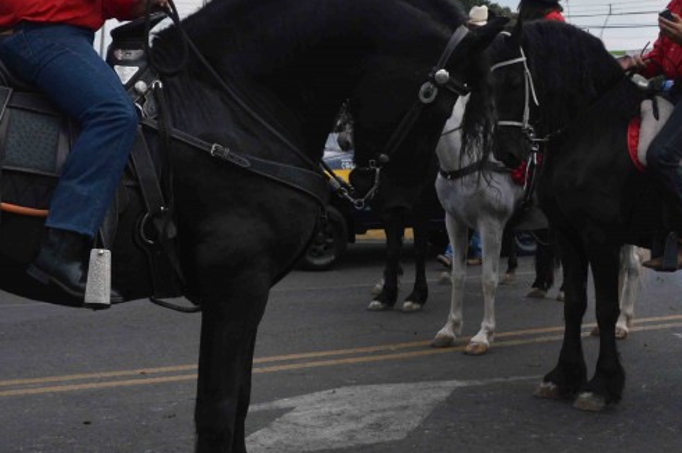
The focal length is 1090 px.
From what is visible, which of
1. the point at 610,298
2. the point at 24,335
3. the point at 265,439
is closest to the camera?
the point at 265,439

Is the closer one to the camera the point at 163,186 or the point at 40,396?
the point at 163,186

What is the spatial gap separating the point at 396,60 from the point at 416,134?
322 millimetres

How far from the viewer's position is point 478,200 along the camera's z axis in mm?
9548

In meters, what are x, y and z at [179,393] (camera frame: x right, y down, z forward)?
(-1.07, 1.11, 7.17)

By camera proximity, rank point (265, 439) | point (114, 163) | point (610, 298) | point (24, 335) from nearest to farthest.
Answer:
1. point (114, 163)
2. point (265, 439)
3. point (610, 298)
4. point (24, 335)

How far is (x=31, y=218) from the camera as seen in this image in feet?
14.2

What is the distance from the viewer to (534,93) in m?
7.14

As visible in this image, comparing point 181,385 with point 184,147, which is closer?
point 184,147

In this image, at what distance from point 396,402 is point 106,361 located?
2.31 m

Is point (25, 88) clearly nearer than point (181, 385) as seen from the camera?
Yes

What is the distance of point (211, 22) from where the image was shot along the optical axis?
4.69m

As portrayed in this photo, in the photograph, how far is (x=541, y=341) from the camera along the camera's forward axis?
9.60m

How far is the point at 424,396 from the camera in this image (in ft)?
24.4

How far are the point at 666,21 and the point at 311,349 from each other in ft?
12.2

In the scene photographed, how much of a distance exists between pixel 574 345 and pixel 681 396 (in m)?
0.85

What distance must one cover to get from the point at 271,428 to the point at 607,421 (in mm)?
2167

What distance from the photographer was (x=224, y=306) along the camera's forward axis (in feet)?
14.4

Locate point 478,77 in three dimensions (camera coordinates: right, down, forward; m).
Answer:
(0.56, -0.62, 4.53)

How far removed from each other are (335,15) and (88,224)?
136 centimetres

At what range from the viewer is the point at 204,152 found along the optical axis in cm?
444

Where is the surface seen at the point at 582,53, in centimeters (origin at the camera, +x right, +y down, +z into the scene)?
(164, -118, 753)

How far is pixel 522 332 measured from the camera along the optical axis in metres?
9.94
